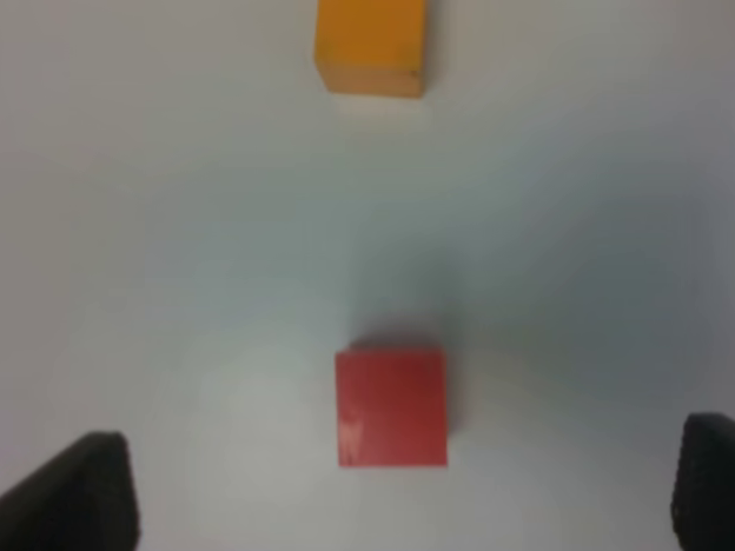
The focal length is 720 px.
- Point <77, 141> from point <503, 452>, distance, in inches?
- 8.8 inches
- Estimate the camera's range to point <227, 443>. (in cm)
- 30.0 centimetres
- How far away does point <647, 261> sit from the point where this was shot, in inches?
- 11.5 inches
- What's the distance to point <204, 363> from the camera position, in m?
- 0.303 metres
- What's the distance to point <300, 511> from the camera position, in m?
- 0.295 metres
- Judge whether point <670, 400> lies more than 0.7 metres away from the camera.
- no
